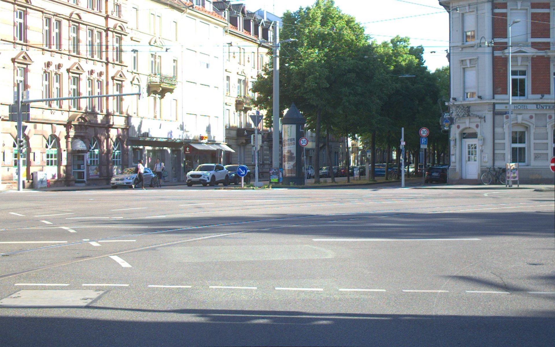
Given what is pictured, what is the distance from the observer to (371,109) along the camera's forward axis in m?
69.7

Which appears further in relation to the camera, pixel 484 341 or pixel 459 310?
pixel 459 310

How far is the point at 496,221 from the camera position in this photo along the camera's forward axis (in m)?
21.5

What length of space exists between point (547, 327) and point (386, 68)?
6109cm

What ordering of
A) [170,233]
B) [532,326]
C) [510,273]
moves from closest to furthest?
1. [532,326]
2. [510,273]
3. [170,233]

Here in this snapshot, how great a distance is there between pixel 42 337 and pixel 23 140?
5516 centimetres

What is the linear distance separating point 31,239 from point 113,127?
57.0 metres

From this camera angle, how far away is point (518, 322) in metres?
9.06

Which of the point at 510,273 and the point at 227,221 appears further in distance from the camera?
the point at 227,221

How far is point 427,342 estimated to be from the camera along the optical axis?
26.7 ft

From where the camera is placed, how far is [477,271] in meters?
12.8

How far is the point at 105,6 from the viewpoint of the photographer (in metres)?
71.8

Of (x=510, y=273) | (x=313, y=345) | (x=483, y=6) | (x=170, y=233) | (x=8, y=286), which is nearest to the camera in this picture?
(x=313, y=345)

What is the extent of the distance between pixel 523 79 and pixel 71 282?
55801mm

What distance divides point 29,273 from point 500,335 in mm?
5974

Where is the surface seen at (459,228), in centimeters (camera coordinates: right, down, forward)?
(368, 115, 1988)

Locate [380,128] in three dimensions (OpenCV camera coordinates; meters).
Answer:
(8.36, -3.30, 78.89)

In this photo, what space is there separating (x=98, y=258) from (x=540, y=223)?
36.4ft

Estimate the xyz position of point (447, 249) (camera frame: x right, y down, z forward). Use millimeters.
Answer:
(2708, 1244, 15630)

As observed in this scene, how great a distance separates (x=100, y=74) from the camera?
7100 centimetres

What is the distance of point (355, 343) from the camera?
7.94 metres

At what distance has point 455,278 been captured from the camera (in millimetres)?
12064

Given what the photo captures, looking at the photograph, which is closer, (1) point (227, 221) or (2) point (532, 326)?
(2) point (532, 326)
